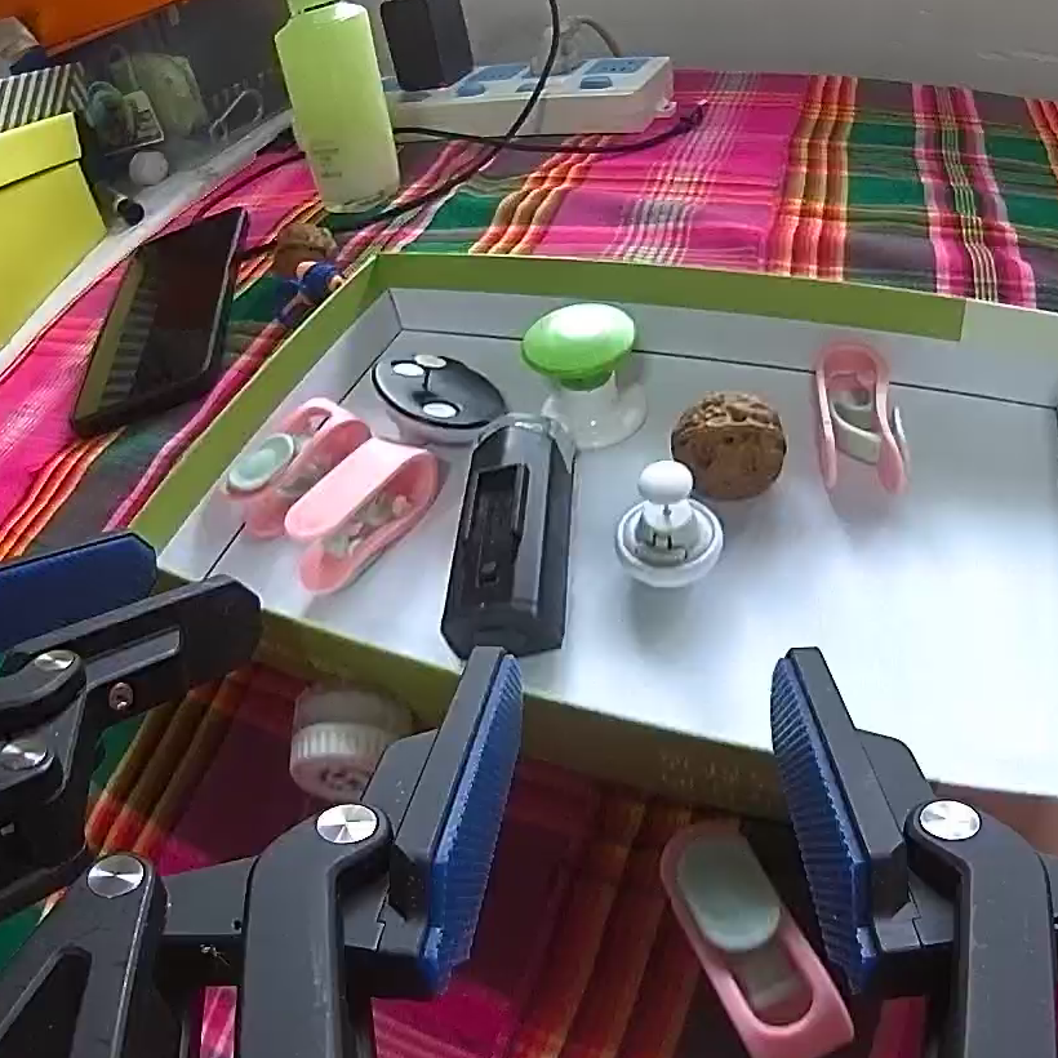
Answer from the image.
**Question:** Were this image turned on its side clockwise, would the walnut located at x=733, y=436 be shown above or below the pink clip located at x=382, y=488?
**Answer:** below

**Question:** Suppose the pink clip and the walnut swapped positions. From the camera's view, which side of the walnut would the pink clip sit on, left or right?
**Answer:** right

